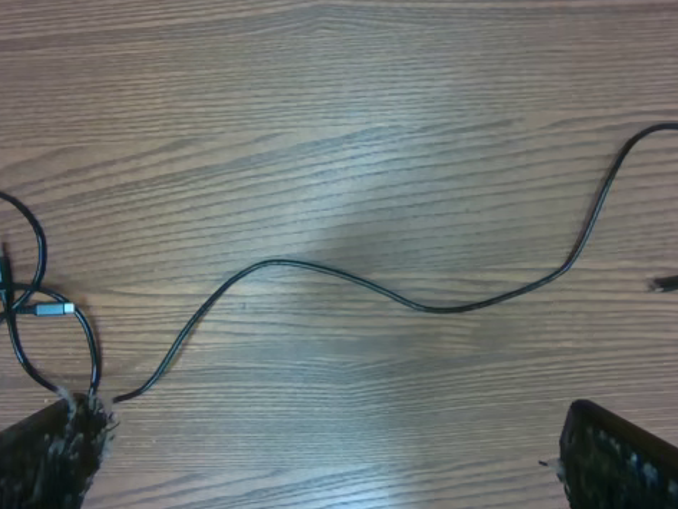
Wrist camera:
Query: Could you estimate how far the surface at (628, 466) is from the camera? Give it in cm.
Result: 7.4 cm
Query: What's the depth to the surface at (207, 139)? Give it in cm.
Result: 38.0 cm
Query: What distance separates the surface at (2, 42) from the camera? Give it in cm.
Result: 37.9 cm
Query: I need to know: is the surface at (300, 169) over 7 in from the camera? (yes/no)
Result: Yes
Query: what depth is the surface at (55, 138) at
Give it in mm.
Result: 382 mm
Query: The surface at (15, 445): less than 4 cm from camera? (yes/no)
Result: No
